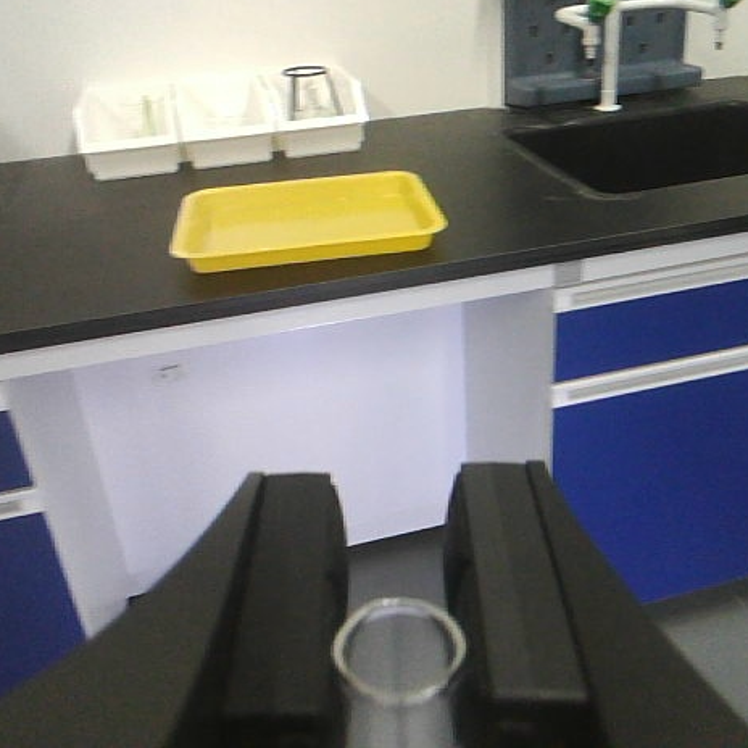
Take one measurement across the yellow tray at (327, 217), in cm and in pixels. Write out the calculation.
Actual size ~ 33.4 cm
Edge pixels: (174, 234), (435, 206)
Size in the image = sqrt((435 - 174)**2 + (234 - 206)**2) = 262 px
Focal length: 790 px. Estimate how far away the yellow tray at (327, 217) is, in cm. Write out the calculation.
Distance = focal length * actual size / size in the image = 790 * 33.4 / 262 = 100.7 cm
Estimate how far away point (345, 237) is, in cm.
95.0
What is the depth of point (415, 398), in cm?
148.2
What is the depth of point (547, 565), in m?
0.097
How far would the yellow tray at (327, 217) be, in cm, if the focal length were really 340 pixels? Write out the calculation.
Distance = focal length * actual size / size in the image = 340 * 33.4 / 262 = 43.3 cm
